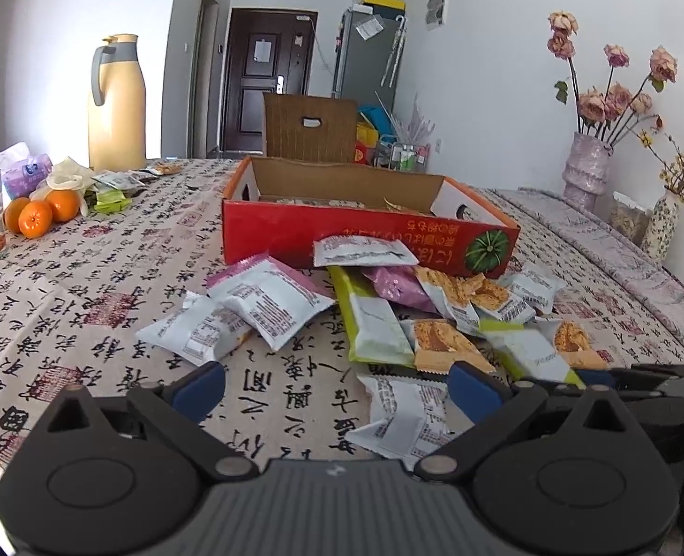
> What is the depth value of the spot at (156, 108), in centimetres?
226.3 centimetres.
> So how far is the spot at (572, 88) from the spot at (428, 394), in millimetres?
1190 millimetres.
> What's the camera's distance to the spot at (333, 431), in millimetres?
191 millimetres.
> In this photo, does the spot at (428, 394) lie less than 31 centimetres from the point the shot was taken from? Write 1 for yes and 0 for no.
1
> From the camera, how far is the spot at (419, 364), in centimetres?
21.9 centimetres.
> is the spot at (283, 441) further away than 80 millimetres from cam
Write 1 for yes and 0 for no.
1
